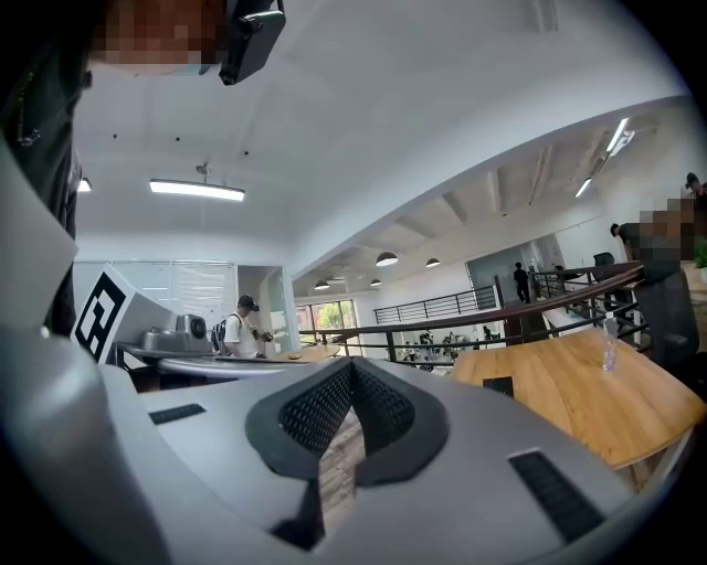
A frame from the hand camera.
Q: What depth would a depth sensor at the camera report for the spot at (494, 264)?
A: 5.41 m
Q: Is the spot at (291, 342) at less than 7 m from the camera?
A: yes
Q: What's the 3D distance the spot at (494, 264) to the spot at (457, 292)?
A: 1.86 m
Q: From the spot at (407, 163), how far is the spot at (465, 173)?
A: 0.63 m
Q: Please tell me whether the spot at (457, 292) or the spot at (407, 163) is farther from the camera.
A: the spot at (457, 292)
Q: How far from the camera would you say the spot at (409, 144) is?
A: 1.51 m
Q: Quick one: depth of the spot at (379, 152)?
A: 1.81 m
